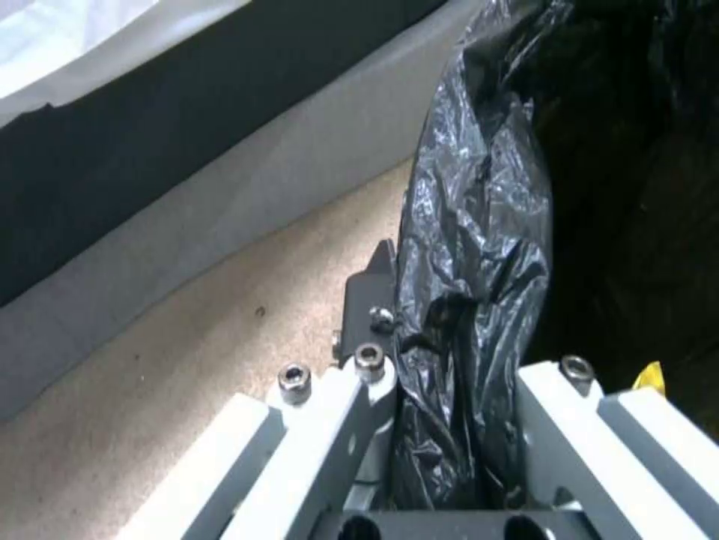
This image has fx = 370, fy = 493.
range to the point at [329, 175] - 0.667 m
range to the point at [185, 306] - 0.597 m
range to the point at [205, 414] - 0.480 m
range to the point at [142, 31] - 0.365 m
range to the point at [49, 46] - 0.310 m
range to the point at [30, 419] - 0.520 m
